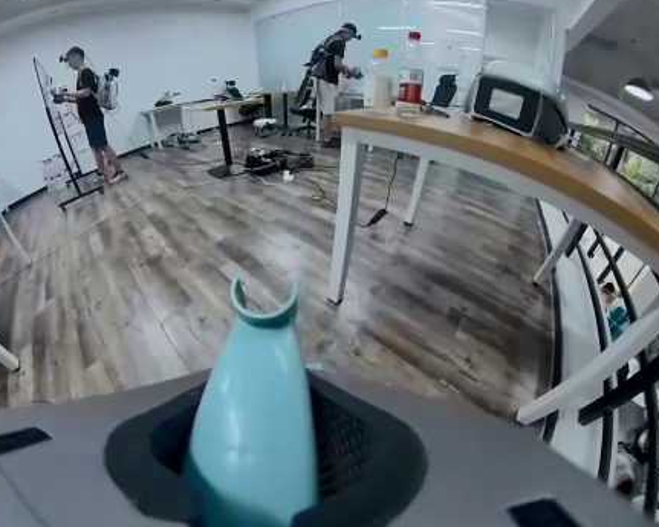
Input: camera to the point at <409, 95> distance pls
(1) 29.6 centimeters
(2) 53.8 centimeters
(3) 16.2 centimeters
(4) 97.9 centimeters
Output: (2) 53.8 centimeters
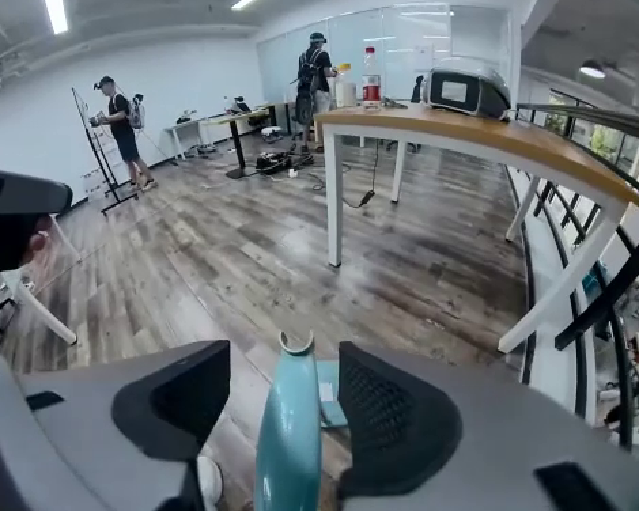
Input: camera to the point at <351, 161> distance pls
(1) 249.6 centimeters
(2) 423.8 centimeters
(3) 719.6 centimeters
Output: (1) 249.6 centimeters
